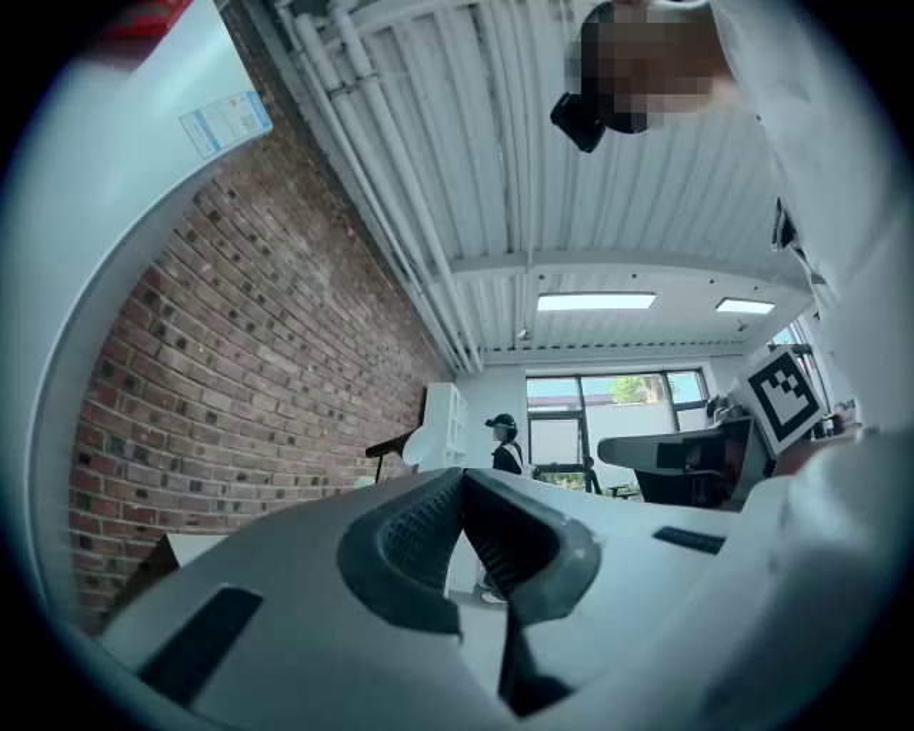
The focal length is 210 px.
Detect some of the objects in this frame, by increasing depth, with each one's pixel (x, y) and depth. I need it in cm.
rectangular ceiling light: [601, 300]; 174.2 cm
white shelf cabinet: [446, 409]; 208.1 cm

